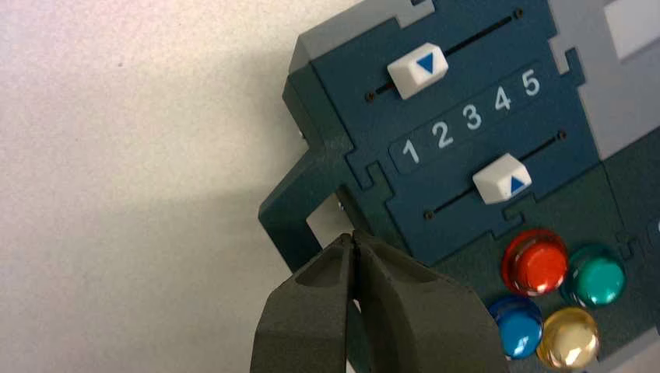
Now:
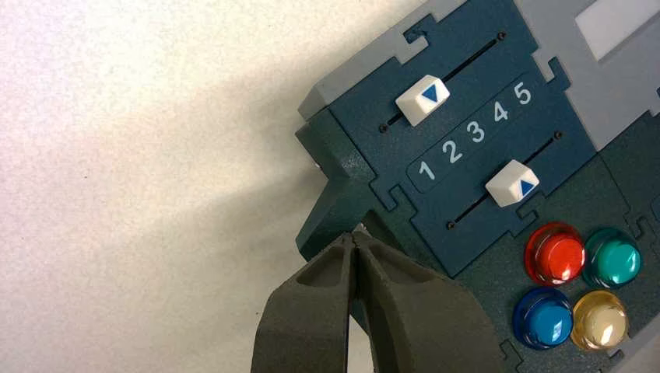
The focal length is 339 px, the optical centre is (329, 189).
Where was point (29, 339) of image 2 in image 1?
[164, 127]
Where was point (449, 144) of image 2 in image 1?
moved
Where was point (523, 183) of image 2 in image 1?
moved
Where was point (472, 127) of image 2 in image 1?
moved
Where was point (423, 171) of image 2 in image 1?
moved
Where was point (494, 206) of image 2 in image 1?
moved
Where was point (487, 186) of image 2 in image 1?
moved
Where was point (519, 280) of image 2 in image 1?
moved
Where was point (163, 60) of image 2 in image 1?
out of view
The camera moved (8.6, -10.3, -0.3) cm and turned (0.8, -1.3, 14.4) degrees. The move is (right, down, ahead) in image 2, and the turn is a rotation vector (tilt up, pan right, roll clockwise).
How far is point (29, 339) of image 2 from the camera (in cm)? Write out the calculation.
Same point in image 1: (164, 127)
Lens distortion: small
With the camera's turn undone = (164, 127) rotated by (-0.8, 1.3, -14.4) degrees = (164, 174)
Parallax in y = 174 - 339 = -165 px
Pixels from centre = 174 - 189 = -15 px
Depth = (focal length * move down - pixels from centre * move ahead) / parallax = (339 * (-10.3) - (-15) * (-0.3)) / (-165) = (-3491.7 - 4.5) / (-165) = -3496.2 / (-165) = 21.2 cm
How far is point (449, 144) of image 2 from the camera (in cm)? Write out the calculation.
Same point in image 1: it moved, so can't triangulate
Estimated depth: about 14.6 cm
